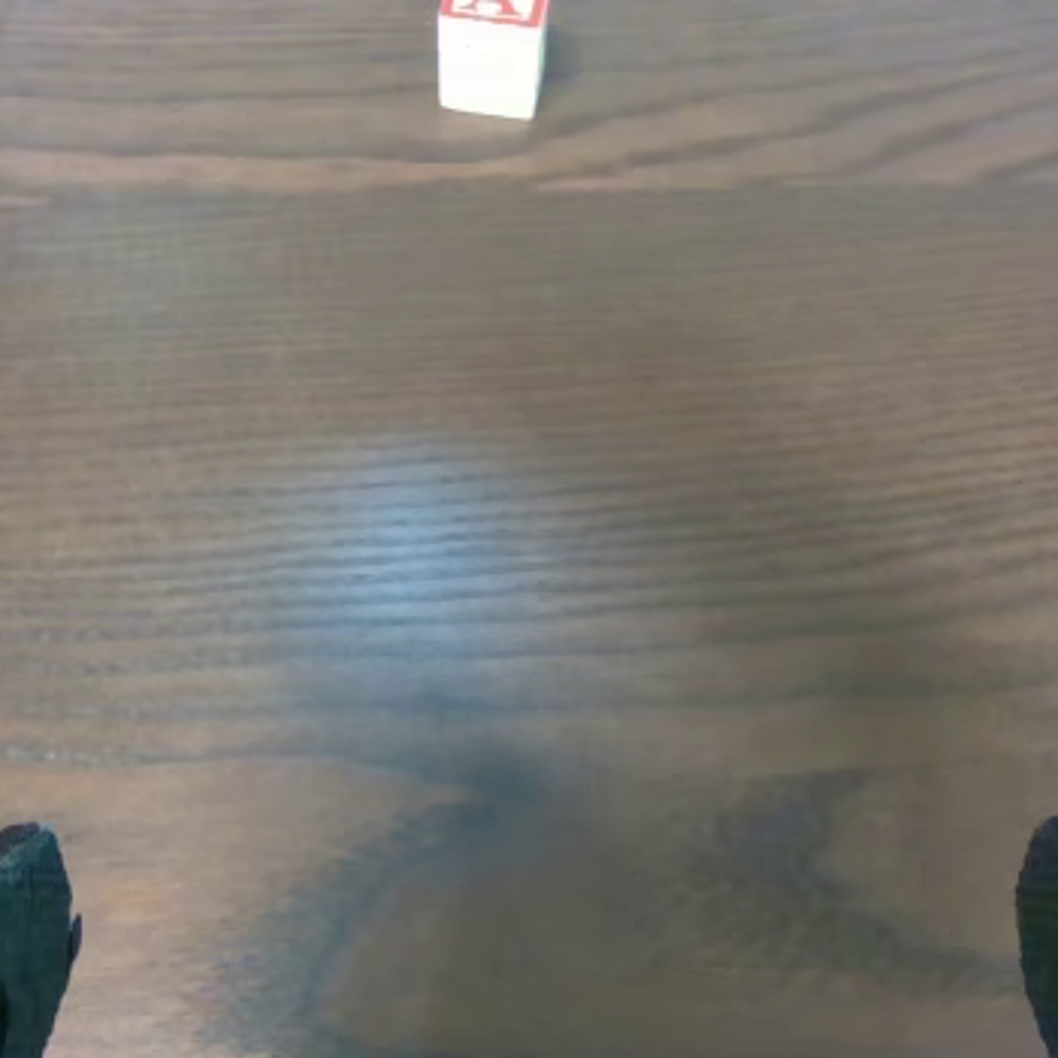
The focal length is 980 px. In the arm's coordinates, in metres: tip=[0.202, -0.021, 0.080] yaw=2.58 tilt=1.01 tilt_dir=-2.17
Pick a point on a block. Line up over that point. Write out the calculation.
Block: pixel (491, 55)
Spot straight below the gripper: (501, 1027)
Error right in the image ≈ -0.009 m
Error up in the image ≈ 0.256 m
Image right, in the arm's axes = (cos(yaw), sin(yaw)) = (cos(2.58), sin(2.58)) = (-0.846, 0.533)
Image up, in the arm's axes = (-sin(yaw), cos(yaw)) = (-0.533, -0.846)
Move = error right × image right + error up × image up = -0.009 × (-0.846, 0.533) + 0.256 × (-0.533, -0.846) = (-0.129, -0.221) m
New position = tip + move = (0.202, -0.021) + (-0.129, -0.221) = (0.073, -0.242) m
Distance to move = √((-0.129)² + (-0.221)²) = 0.256 m
Lined up to begin with (within 0.02 m)? 0.256 ≥ 0.02, so no
